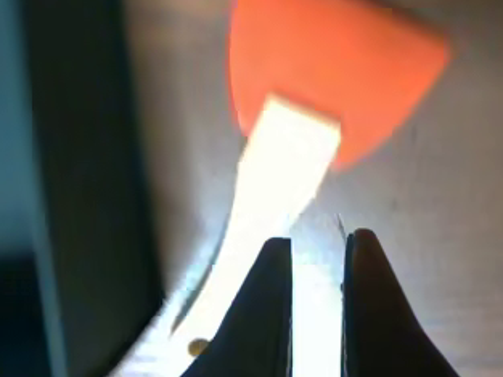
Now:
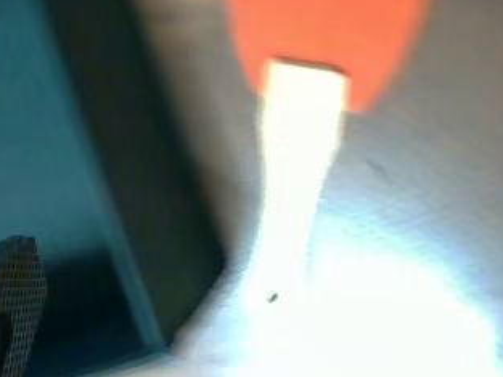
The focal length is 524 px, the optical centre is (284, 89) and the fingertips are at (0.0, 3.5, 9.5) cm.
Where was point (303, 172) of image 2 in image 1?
[268, 220]
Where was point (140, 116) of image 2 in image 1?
[109, 127]
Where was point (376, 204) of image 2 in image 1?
[334, 269]
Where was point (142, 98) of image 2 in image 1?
[115, 106]
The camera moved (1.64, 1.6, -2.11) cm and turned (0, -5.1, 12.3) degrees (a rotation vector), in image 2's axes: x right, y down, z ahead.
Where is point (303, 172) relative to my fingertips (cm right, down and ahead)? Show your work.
In image 1: (268, 220)
Lens distortion: small
Corrected for the turn = (268, 220) rotated by (0, 5.1, -12.3) degrees = (343, 216)
Shift in y = 216 − 172 = 44 px
Pixels from centre = 216 − 89 = 127 px
Depth = (focal length × move down − pixels from centre × move ahead) ÷ shift = (524 × 1.6 − 127 × (-2.11)) ÷ 44 = (838.4 − (-267.97)) ÷ 44 = 1106.37 ÷ 44 = 25.1 cm
Right of the camera = (x − centre x) × depth ÷ focal length = (303 − 284) × 25.1 ÷ 524 = 0.9 cm
Down from the camera = (y − centre y) × depth ÷ focal length = (172 − 89) × 25.1 ÷ 524 = 4.0 cm
Offset = (right, down, depth) − fingertips = (0.9, 4.0, 25.1) − (0.0, 3.5, 9.5) = (0.9, 0.5, 15.6) cm
Between the fingers? no
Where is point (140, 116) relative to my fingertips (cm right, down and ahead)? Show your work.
In image 1: (109, 127)
Lens distortion: small
Corrected for the turn = (109, 127) rotated by (0, 5.1, -12.3) degrees = (171, 157)
Shift in y = 157 − 116 = 41 px
Pixels from centre = 157 − 89 = 68 px
Depth = (focal length × move down − pixels from centre × move ahead) ÷ shift = (524 × 1.6 − 68 × (-2.11)) ÷ 41 = (838.4 − (-143.48)) ÷ 41 = 981.88 ÷ 41 = 23.9 cm
Right of the camera = (x − centre x) × depth ÷ focal length = (140 − 284) × 23.9 ÷ 524 = -6.6 cm
Down from the camera = (y − centre y) × depth ÷ focal length = (116 − 89) × 23.9 ÷ 524 = 1.2 cm
Offset = (right, down, depth) − fingertips = (-6.6, 1.2, 23.9) − (0.0, 3.5, 9.5) = (-6.6, -2.3, 14.4) cm
Between the fingers? no
